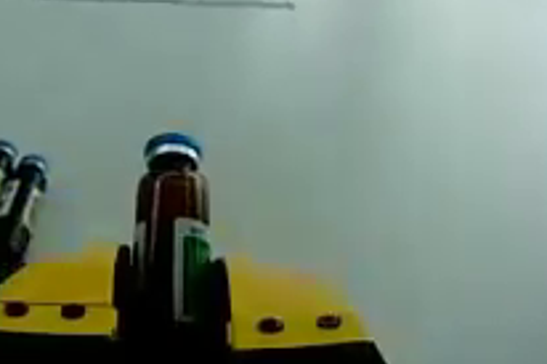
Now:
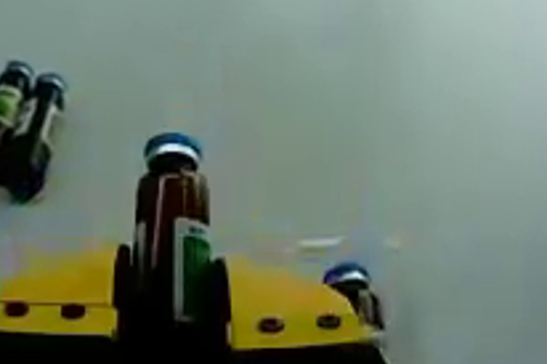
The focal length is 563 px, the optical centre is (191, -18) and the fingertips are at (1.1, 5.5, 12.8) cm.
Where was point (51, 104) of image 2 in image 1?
[33, 187]
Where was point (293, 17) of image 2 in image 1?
[281, 106]
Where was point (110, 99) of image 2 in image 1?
[95, 178]
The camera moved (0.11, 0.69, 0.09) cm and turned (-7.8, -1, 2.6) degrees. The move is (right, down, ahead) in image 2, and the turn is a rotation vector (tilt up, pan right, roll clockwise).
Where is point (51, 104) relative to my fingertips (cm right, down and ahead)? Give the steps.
Same point in image 1: (33, 187)
Lens distortion: too large to triangulate
Depth: about 23.7 cm
Right of the camera: about -6.1 cm
Down from the camera: about 5.4 cm
Offset = (right, down, depth) - fingertips = (-6.1, 5.4, 23.7) - (1.1, 5.5, 12.8) = (-7.2, -0.1, 10.9) cm
Between the fingers? no
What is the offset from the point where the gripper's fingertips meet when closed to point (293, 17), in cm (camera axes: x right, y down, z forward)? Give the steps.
Same point in image 1: (281, 106)
Lens distortion: small
With the camera's turn undone = (281, 106) rotated by (7.8, 1, -2.6) degrees = (293, 23)
Shift in y = 23 - 17 = 6 px, too small to triangulate
Depth: about 35.6 cm
Right of the camera = (x - centre x) * depth / focal length = (293 - 191) * 35.6 / 563 = 6.4 cm
Down from the camera = (y - centre y) * depth / focal length = (17 - (-18)) * 35.6 / 563 = 2.2 cm
Offset = (right, down, depth) - fingertips = (6.4, 2.2, 35.6) - (1.1, 5.5, 12.8) = (5.3, -3.3, 22.8) cm
Between the fingers? no
